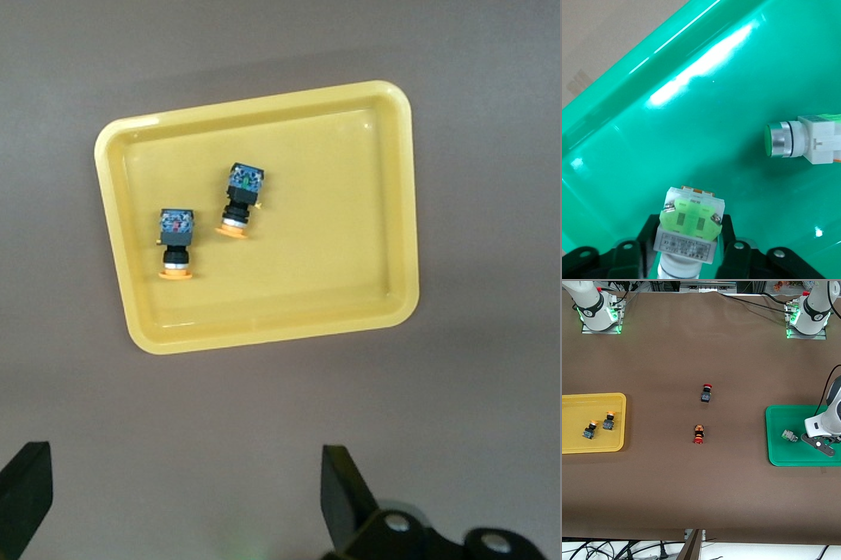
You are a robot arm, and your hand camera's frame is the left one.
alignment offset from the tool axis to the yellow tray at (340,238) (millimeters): 151 to the right and 74 up
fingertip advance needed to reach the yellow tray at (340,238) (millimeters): 379
